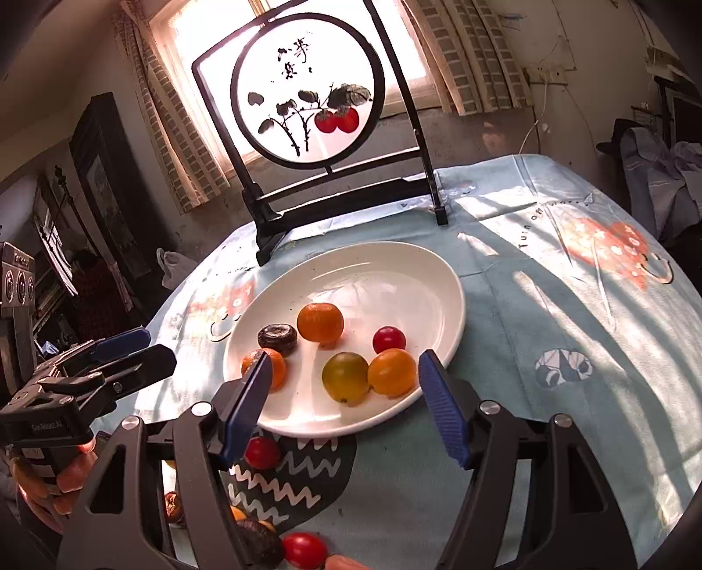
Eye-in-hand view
What gripper opening do I need for the smooth orange fruit located at (320, 321), in centimetres? Around 4.7 cm across.
ok so the white plate and the dark wrinkled fruit located at (279, 337), which one is further away from the camera in this shot the white plate
which is deeper the smooth orange fruit located at (320, 321) or the small red tomato located at (388, 337) Farther: the smooth orange fruit
